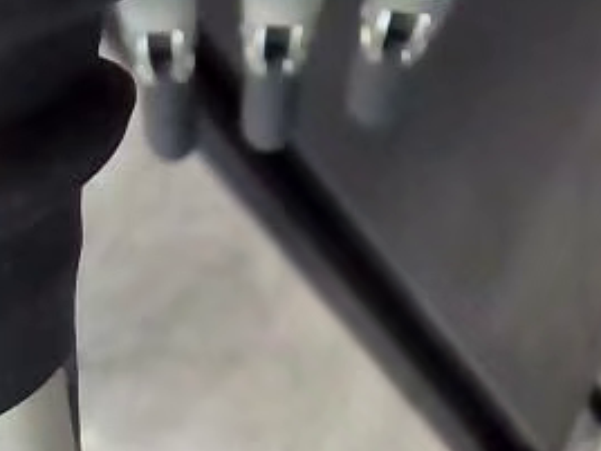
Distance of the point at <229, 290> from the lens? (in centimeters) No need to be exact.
Somewhere near 30 cm.
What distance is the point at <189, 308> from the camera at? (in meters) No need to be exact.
It's roughly 0.29 m from the lens.
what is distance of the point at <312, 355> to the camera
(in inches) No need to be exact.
Around 13 in.
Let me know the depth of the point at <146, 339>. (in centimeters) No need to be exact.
Roughly 28 cm from the viewpoint.
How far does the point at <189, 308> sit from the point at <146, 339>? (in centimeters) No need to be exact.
Looks like 2 cm.
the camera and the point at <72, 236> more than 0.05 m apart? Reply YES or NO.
YES
